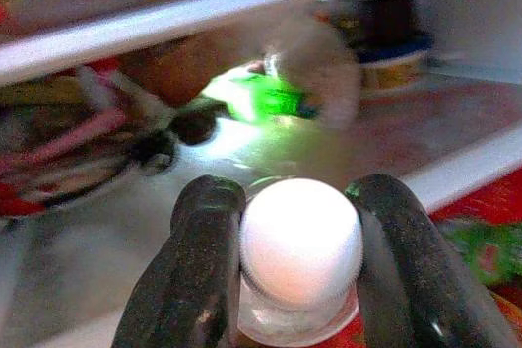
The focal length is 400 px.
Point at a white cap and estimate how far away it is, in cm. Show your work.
Pixel: (300, 227)
Edges: (301, 178), (301, 309)
Size in the image = 309 − 178 = 131 px
Physical size ≈ 2.8 cm
Depth = focal length × physical size ÷ size in the image = 400 × 2.8 ÷ 131 = 8.5 cm
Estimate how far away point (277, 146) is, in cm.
41.8
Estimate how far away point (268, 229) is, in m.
0.08
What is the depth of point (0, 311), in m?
0.26
